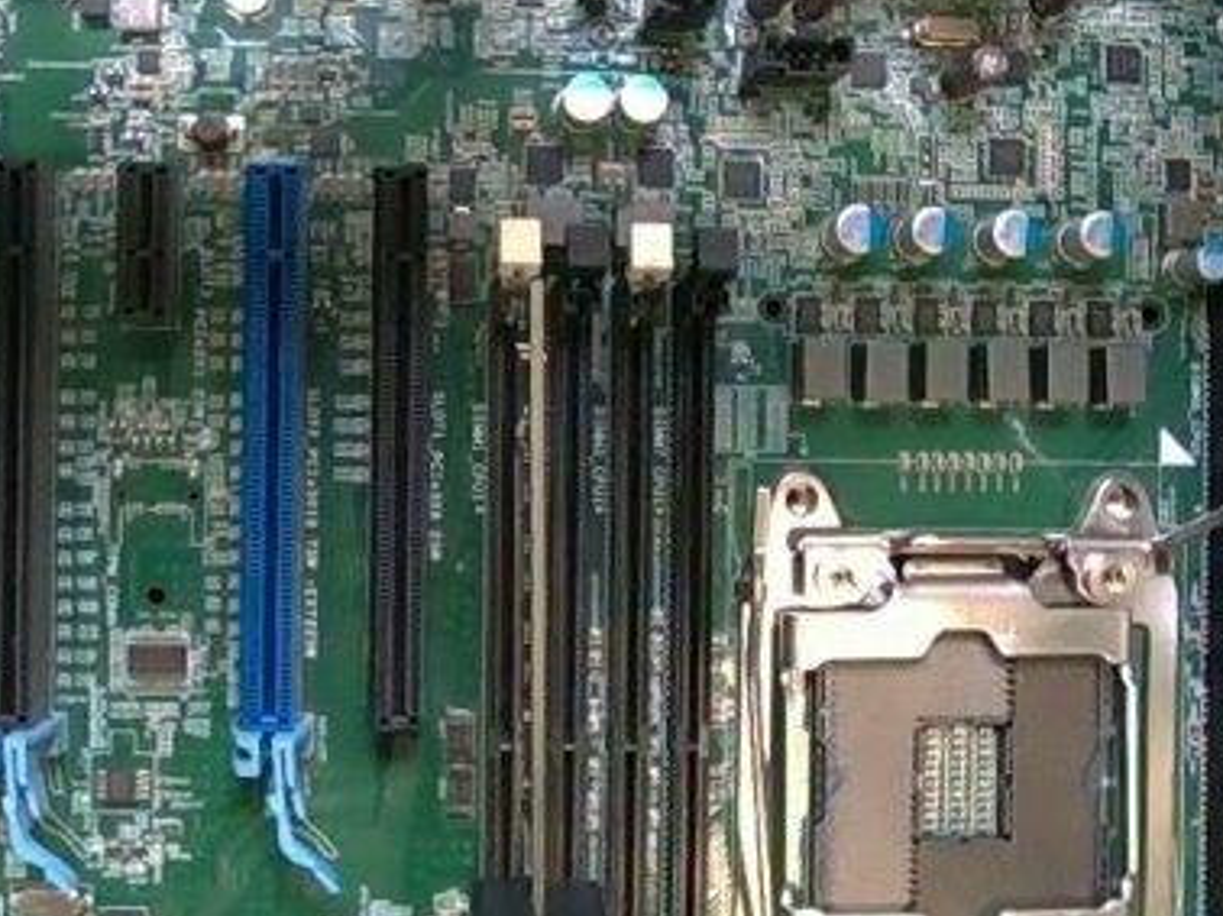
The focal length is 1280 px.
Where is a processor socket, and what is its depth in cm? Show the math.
Position in the image: (959, 700)
Edges: (735, 768), (1179, 781)
Size in the image = √((1179 − 735)² + (781 − 768)²) = 444 px
Actual size ≈ 7.8 cm
Depth = focal length × actual size / size in the image = 1280 × 7.8 / 444 = 22.5 cm
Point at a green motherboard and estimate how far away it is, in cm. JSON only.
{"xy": [98, 53], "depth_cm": 21.1}
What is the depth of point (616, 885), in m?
0.211
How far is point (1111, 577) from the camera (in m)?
0.214
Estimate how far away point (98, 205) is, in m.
0.211
